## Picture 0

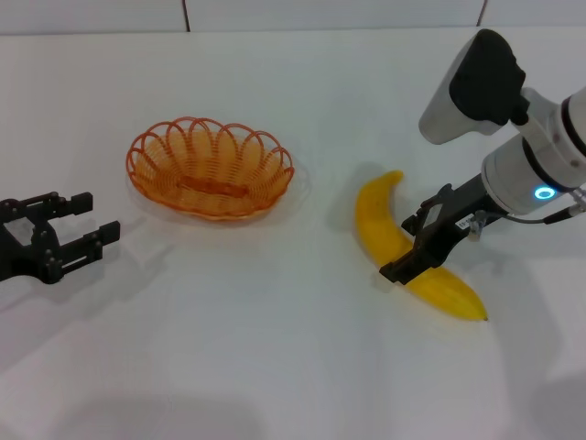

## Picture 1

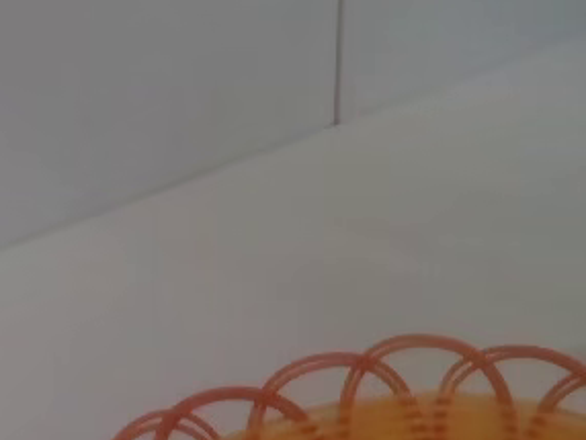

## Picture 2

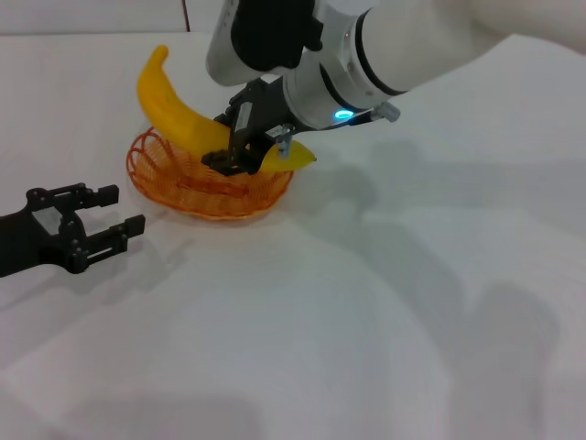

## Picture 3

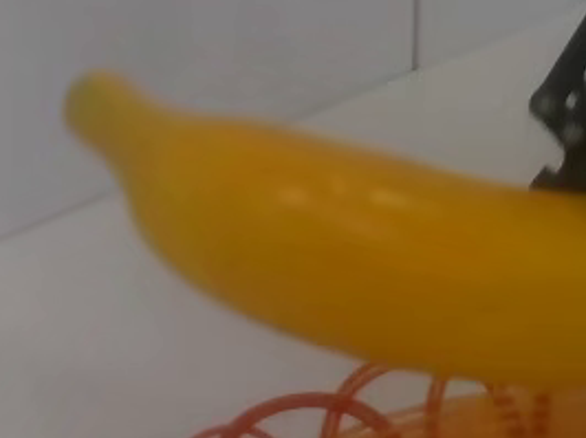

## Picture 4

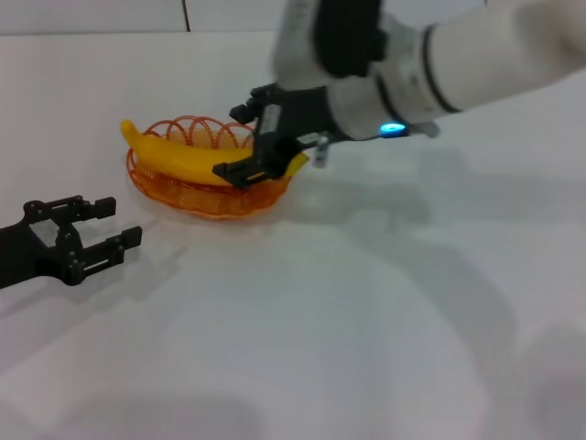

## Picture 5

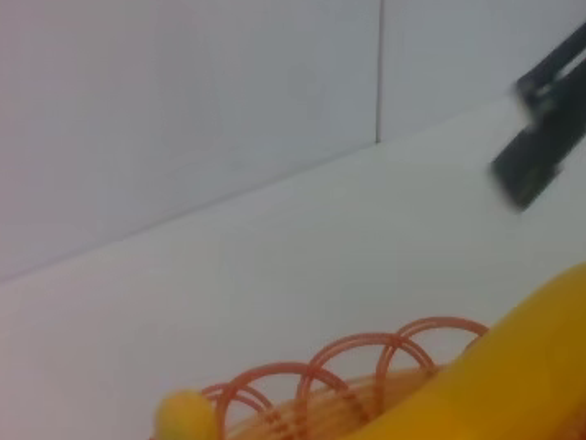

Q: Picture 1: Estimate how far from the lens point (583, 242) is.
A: 569 millimeters from the camera.
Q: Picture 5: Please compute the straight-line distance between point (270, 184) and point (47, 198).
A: That's roughly 163 millimeters.
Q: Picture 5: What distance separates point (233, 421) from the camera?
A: Maybe 308 millimeters.
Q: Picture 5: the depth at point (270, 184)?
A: About 616 millimeters from the camera.
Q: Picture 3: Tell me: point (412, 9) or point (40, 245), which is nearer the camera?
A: The closer one is point (40, 245).
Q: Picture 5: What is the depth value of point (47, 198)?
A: Point (47, 198) sits about 491 millimeters away.
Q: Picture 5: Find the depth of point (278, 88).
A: 594 millimeters, roughly.
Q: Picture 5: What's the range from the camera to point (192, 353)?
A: Point (192, 353) sits about 428 millimeters away.
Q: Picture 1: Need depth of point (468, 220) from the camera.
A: Around 591 millimeters.
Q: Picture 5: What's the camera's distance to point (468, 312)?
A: It's about 462 millimeters away.
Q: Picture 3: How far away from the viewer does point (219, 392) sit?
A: About 416 millimeters.
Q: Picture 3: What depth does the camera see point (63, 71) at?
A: That's 505 millimeters.
